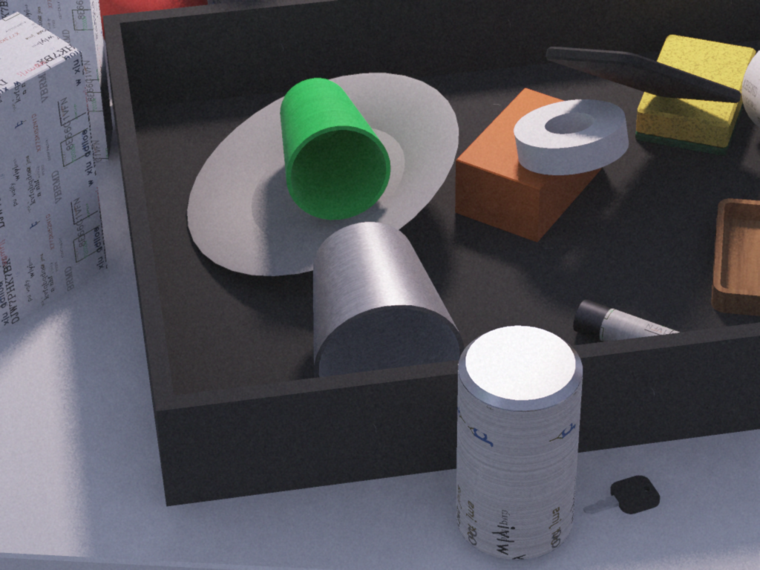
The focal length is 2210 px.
depth of the plate at (260, 204) (m) ... 1.46
the cup at (367, 286) depth (from camera) (m) ... 1.27
straight-line distance the spot at (599, 205) to the can at (517, 441) (m) ... 0.34
